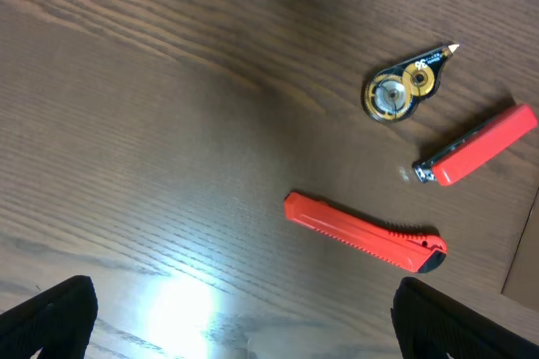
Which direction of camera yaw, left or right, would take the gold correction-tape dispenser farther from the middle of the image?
left

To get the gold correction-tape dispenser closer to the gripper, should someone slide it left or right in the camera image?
left

